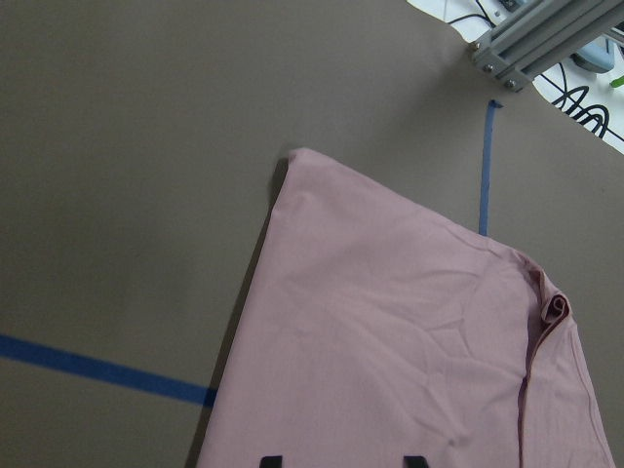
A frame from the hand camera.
- At what distance from the camera does the surface at 174,113 appear?
- About 29.2 cm
- Assess if the surface at 339,150 is at a larger distance from the camera than the surface at 148,350. True or false?
- True
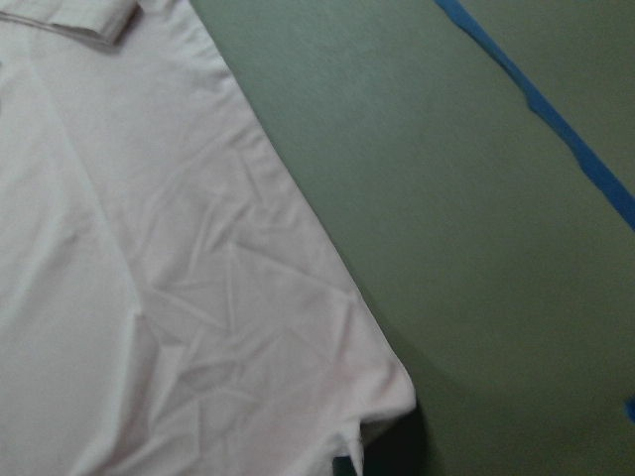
- At what distance from the camera does the surface at 157,383 appear?
- About 24.5 cm
- Assess if the surface at 366,305 is at a larger distance from the camera than the surface at 77,197. True or false?
- False
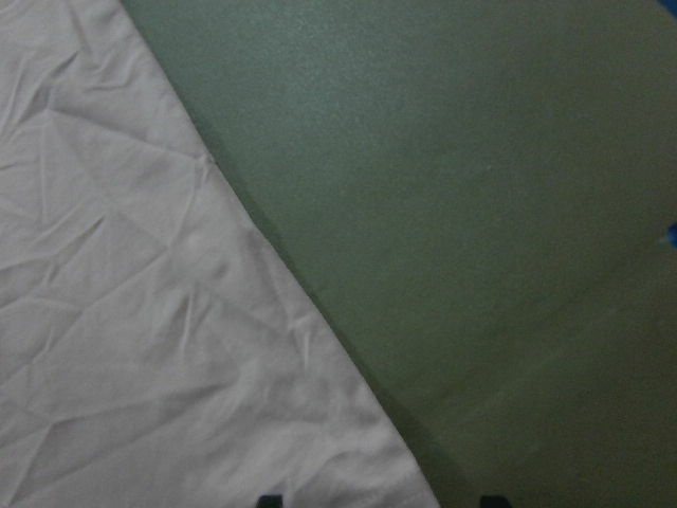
- At what distance from the camera does the surface at 293,428 appear?
- About 16.9 cm
- Assess if the surface at 96,57 is at a larger distance from the camera than the surface at 458,302. True or false?
- True
